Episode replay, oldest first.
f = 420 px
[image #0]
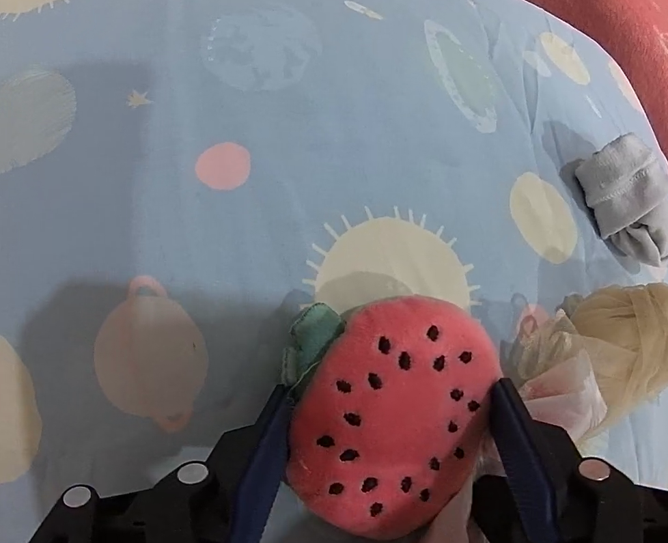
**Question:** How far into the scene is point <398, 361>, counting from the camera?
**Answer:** about 108 mm

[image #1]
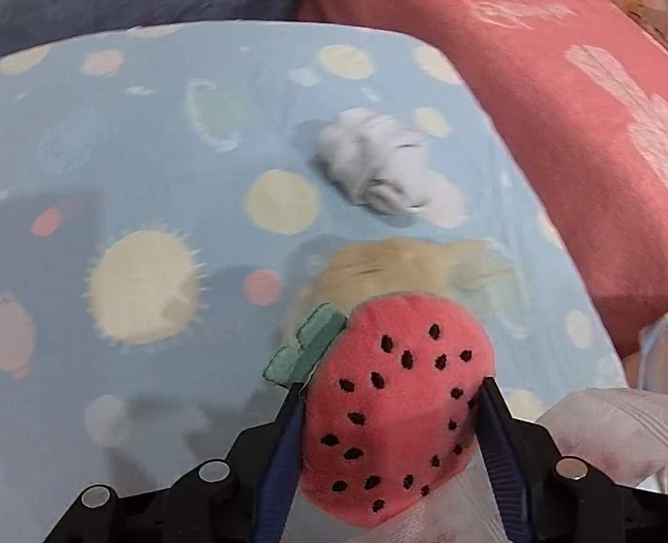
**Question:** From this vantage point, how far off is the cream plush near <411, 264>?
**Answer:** about 188 mm

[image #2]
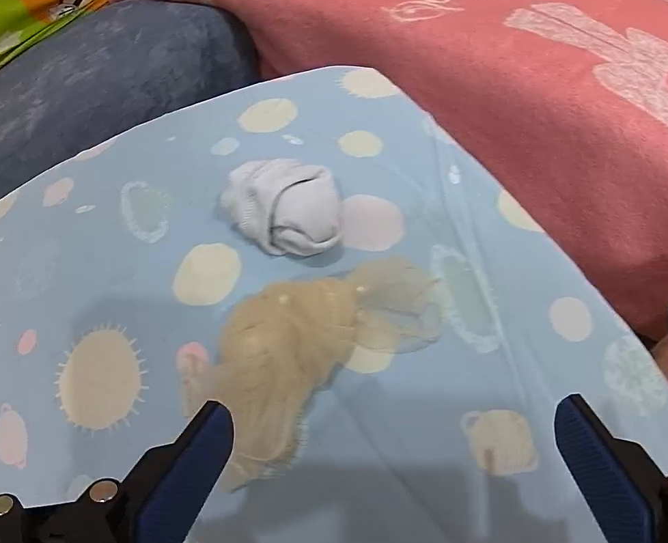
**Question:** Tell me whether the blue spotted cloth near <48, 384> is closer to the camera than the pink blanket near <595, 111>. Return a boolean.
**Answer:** true

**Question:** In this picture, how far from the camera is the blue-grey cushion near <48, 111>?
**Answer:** about 430 mm

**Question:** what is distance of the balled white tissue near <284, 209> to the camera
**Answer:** about 228 mm

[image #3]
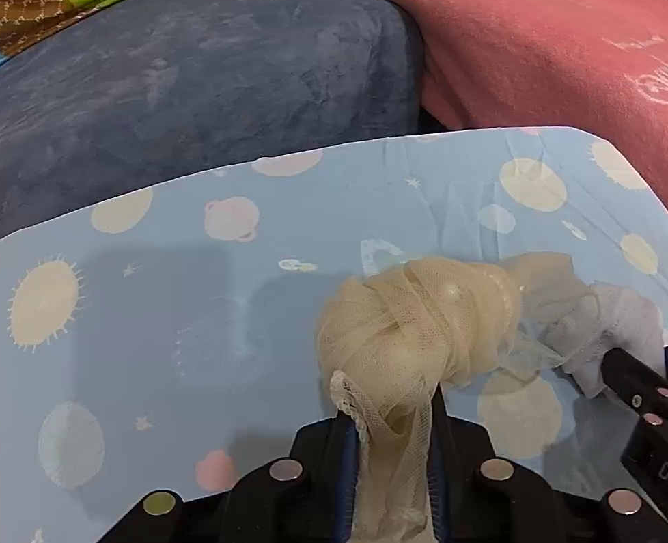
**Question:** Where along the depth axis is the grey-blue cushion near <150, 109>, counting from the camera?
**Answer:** about 353 mm

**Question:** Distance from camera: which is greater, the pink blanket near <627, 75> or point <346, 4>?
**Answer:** point <346, 4>

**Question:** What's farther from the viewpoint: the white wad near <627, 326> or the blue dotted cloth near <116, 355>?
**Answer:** the blue dotted cloth

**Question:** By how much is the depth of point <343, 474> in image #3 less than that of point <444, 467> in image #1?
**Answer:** 22 mm

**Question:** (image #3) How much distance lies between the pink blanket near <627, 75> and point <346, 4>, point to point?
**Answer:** about 349 mm

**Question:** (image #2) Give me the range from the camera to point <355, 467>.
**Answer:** about 184 mm

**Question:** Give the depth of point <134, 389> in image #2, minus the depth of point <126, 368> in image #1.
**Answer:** 30 mm

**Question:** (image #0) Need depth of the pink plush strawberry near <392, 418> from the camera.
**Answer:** about 104 mm

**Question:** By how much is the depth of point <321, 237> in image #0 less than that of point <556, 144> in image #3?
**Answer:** 151 mm

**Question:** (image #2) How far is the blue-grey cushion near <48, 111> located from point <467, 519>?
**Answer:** about 608 mm

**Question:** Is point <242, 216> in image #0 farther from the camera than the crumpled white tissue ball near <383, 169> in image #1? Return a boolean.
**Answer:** false

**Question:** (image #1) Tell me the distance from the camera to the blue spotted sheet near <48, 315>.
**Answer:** about 179 mm

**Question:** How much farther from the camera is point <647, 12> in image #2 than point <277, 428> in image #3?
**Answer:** 265 mm

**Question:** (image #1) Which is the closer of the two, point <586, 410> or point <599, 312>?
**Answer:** point <586, 410>

